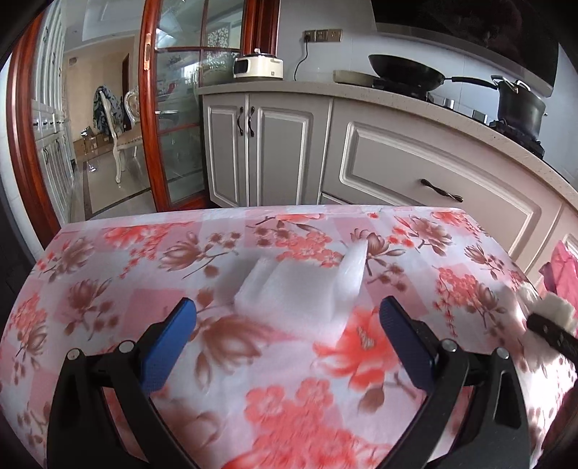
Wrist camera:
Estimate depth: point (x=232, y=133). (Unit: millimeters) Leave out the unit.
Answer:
905
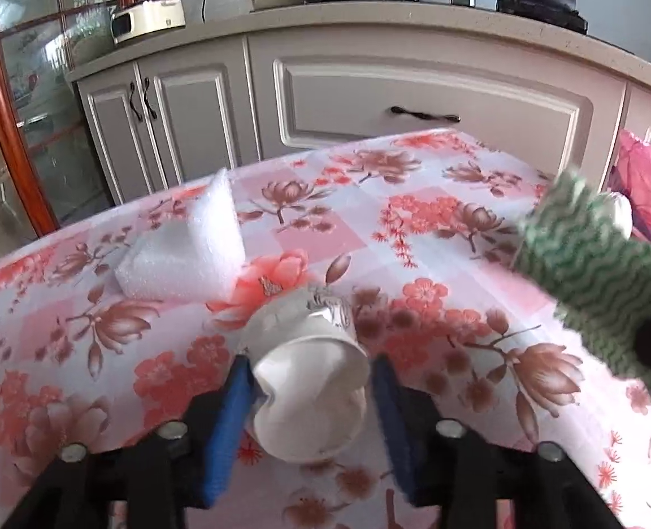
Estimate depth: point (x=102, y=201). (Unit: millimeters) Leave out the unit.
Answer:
1324
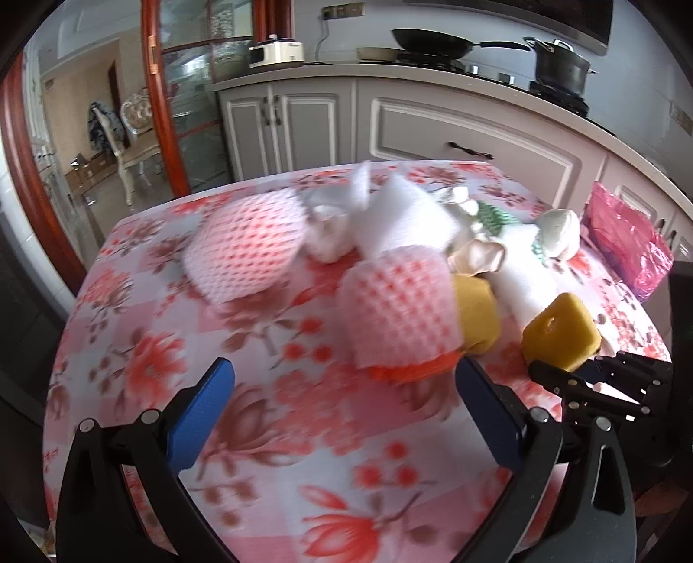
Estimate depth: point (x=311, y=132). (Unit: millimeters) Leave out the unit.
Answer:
852
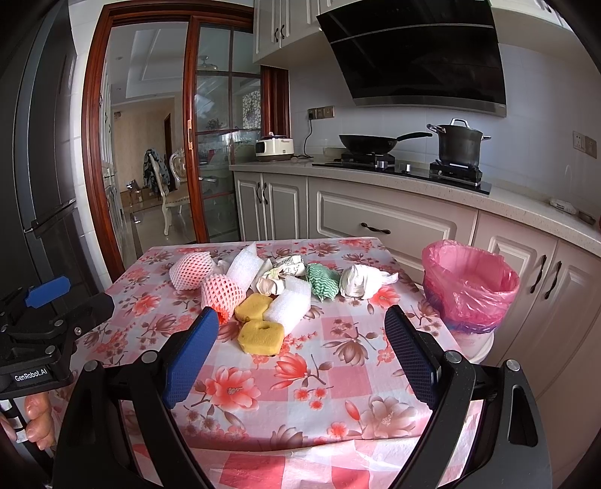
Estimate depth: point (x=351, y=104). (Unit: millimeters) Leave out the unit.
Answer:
1298
